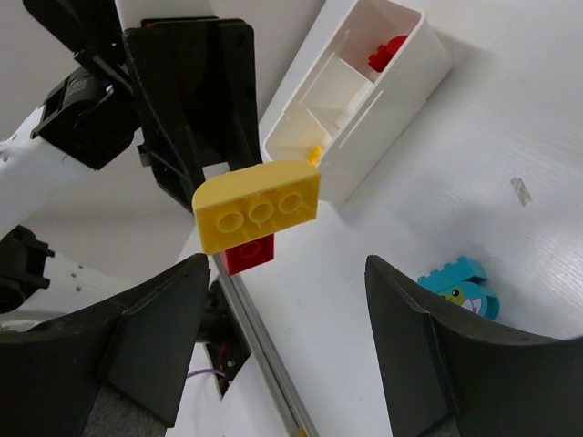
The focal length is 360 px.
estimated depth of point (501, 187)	0.37 metres
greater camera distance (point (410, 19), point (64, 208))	point (64, 208)
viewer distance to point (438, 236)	0.41 metres
